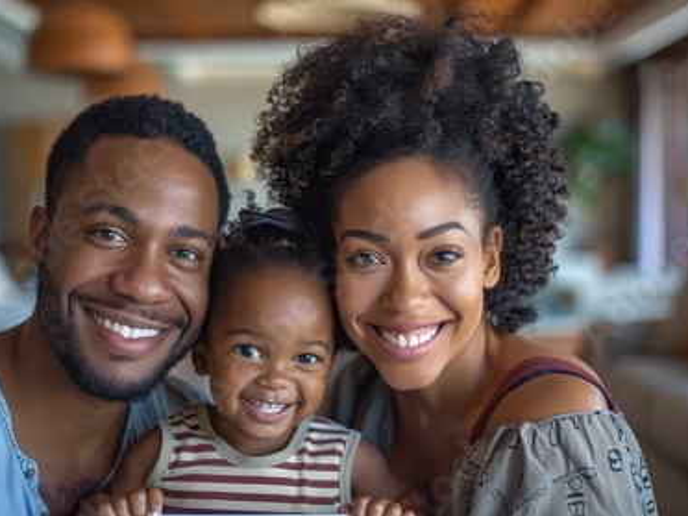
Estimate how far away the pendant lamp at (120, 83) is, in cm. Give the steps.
Opposite edges: (85, 85), (161, 78)
Real size ≈ 36.2 cm
Size in the image = sqrt((161 - 85)^2 + (85 - 78)^2) = 76 px
Focal length ≈ 850 px
Depth = focal length * real size / size in the image = 850 * 36.2 / 76 = 404.9 cm
